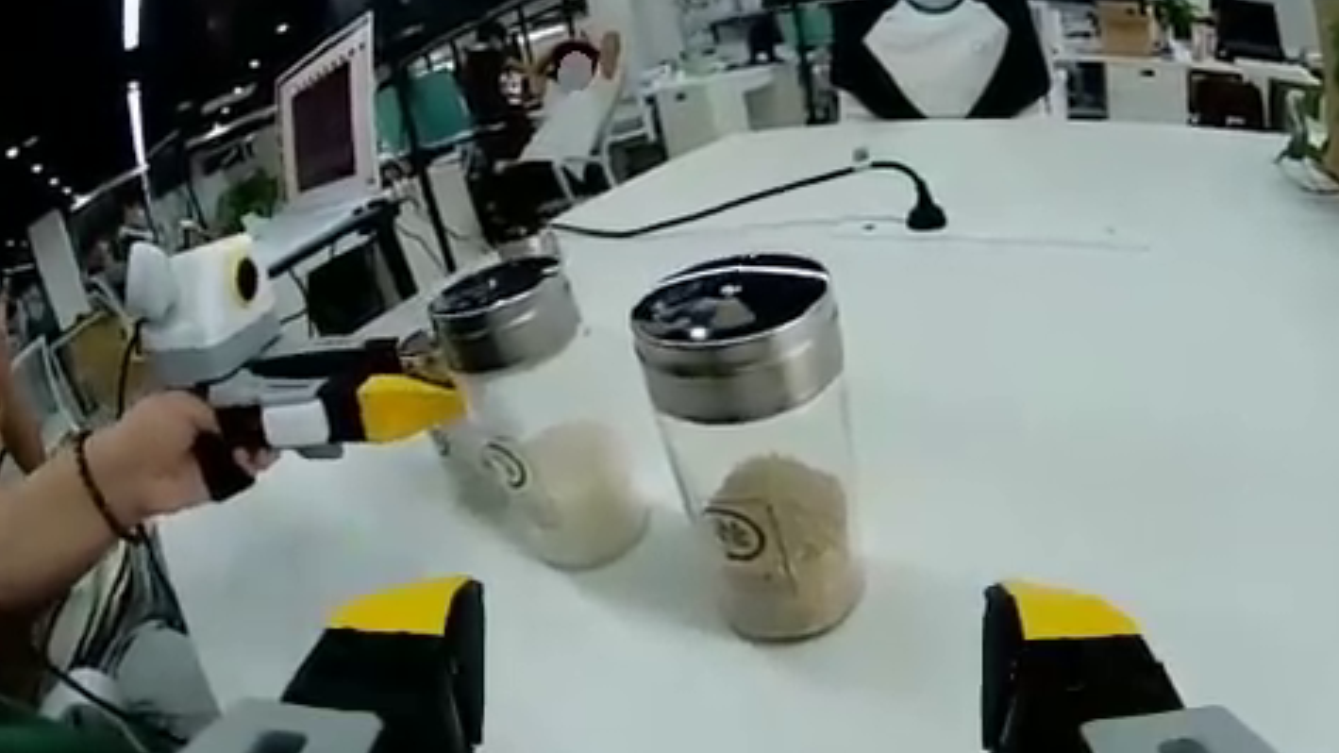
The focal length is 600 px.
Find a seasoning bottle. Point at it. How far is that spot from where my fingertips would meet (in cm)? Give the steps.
Where the fingertips would meet: pixel (782, 564), depth ≈ 12.8 cm
Seasoning bottle: pixel (734, 338), depth ≈ 13.7 cm
Ahead = object depth − fingertip depth = 13.7 − 12.8 = 0.9 cm
Right of the fingertips ≈ -1.1 cm
Down from the fingertips ≈ -5.1 cm
Straight-line distance = √(ahead² + right² + down²) = √(0.9² + (-1.1)² + (-5.1)²) = 5.3 cm
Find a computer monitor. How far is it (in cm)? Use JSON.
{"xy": [326, 89], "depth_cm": 65.1}
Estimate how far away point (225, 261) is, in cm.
20.9
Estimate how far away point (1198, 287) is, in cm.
32.4
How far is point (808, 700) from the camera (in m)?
0.16
